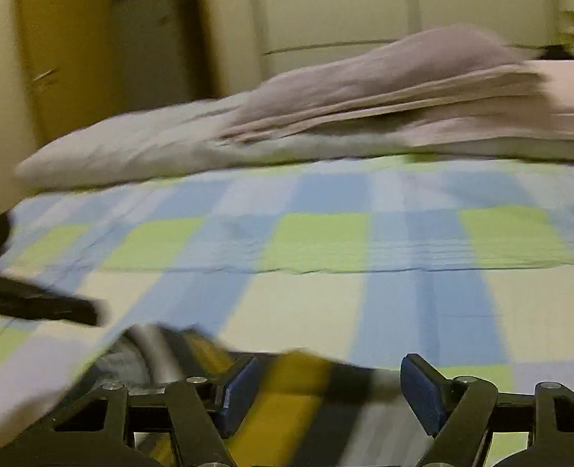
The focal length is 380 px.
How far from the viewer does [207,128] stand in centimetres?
88.5

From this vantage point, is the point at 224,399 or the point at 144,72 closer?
the point at 224,399

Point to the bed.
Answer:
[370, 209]

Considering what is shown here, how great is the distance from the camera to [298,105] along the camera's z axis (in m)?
0.827

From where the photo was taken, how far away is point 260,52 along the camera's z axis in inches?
81.42

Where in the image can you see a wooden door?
[70,31]

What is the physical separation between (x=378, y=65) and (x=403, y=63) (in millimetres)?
58

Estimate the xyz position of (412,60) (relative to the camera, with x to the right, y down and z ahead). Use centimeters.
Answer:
(24.7, -36.4, 70.3)

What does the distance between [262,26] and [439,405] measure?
228.4 centimetres

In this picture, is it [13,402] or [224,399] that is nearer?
[224,399]

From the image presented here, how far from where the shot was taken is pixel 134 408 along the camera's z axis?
0.261 ft

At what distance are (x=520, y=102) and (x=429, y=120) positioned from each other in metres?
0.196

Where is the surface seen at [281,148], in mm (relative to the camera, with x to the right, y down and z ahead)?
(-14, -181, 805)

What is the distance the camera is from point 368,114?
746 mm

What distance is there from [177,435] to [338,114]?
30.43 inches

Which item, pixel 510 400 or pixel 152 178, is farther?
pixel 152 178

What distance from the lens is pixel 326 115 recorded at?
30.90 inches

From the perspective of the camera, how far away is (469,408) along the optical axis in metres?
0.072

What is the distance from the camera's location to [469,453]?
0.183 ft
